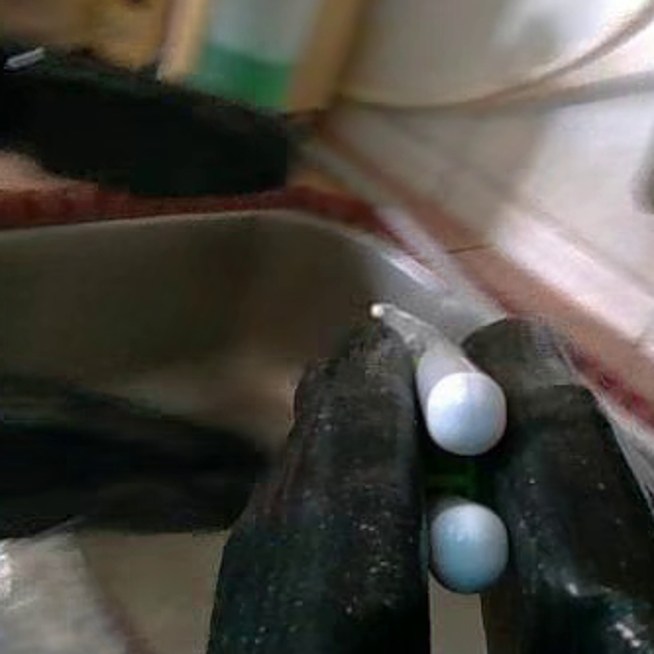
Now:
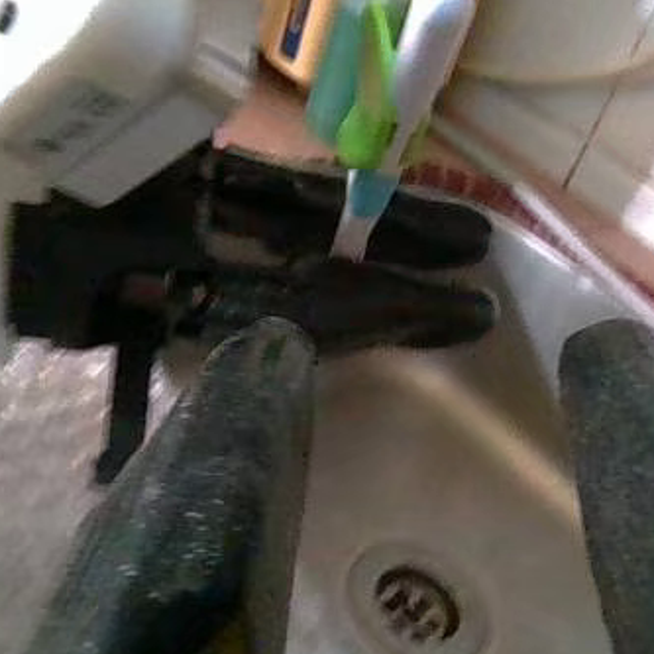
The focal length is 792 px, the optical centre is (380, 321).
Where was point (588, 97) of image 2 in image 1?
[457, 121]
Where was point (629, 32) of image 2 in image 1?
[492, 59]
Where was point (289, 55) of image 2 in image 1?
hidden
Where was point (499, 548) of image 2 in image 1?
hidden
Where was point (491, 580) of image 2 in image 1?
hidden
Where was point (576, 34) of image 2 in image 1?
[445, 60]
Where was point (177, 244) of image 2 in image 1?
moved
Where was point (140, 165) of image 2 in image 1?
moved
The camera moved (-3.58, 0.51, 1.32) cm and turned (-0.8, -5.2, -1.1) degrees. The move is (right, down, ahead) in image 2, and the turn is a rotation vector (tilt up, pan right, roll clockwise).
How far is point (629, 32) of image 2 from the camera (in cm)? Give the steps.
Match in image 1: (492, 59)
Lens distortion: small
Corrected for the turn = (492, 59) rotated by (0.8, 5.2, 1.1) degrees = (572, 45)
Disparity in x = 572 − 629 = -57 px
Pixels from centre = 572 − 380 = 192 px
Depth = (focal length × move right − pixels from centre × move ahead) ÷ disparity = (792 × (-3.58) − 192 × 1.32) ÷ (-57) = (-2835.36 − 253.44) ÷ (-57) = -3088.8 ÷ (-57) = 54.2 cm
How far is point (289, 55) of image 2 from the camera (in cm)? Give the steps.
Match in image 1: hidden, so can't triangulate
Estimated depth ≈ 51.1 cm
